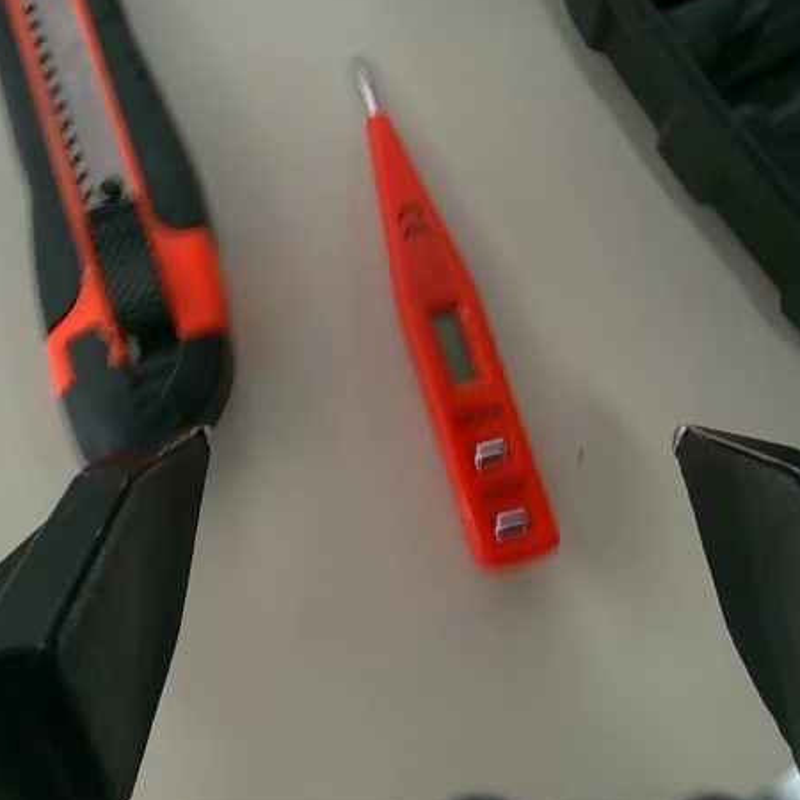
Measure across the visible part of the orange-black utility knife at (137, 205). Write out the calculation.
Actual span ≈ 4.0 cm
Endpoints: (33, 224), (201, 194)
Apparent span = √((201 - 33)² + (224 - 194)²) = 171 px
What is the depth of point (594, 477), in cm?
14.9
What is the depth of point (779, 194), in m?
0.14
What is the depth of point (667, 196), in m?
0.16
